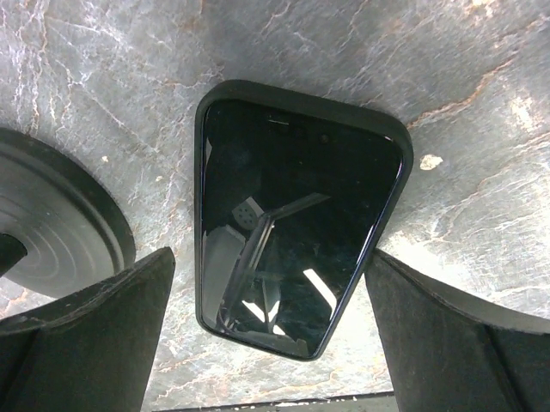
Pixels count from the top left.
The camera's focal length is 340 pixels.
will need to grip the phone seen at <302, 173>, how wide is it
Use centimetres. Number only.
7.5
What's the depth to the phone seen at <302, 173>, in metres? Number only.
0.121
